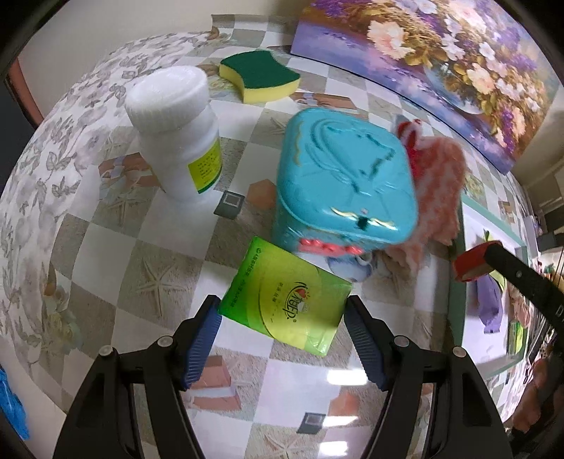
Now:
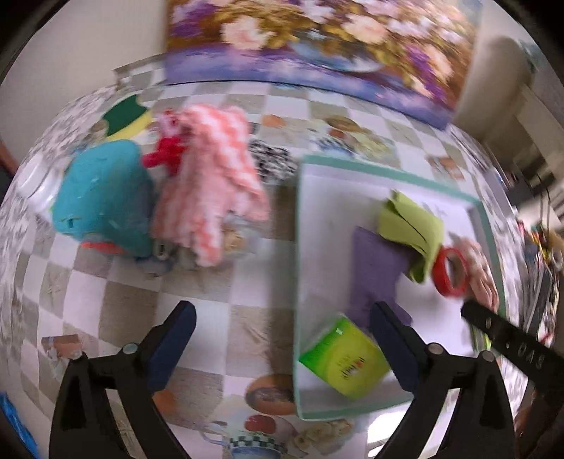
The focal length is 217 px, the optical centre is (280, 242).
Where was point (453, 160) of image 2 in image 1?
[510, 205]
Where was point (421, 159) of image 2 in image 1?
[495, 202]
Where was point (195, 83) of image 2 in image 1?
[324, 64]
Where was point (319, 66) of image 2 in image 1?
[440, 96]
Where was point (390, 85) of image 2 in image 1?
[481, 130]
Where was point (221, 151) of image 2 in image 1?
[458, 190]
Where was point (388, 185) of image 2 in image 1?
[485, 224]
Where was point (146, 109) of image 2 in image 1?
[298, 77]
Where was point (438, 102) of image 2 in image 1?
[508, 152]
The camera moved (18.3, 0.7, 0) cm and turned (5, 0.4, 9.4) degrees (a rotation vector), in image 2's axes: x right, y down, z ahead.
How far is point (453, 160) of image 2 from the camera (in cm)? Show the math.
Same point in image 1: (510, 205)
Lens distortion: too large to triangulate
Estimated depth ≈ 28.8 cm
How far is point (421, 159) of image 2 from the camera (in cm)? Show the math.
Same point in image 1: (495, 202)
Lens distortion: too large to triangulate
Estimated depth ≈ 27.0 cm
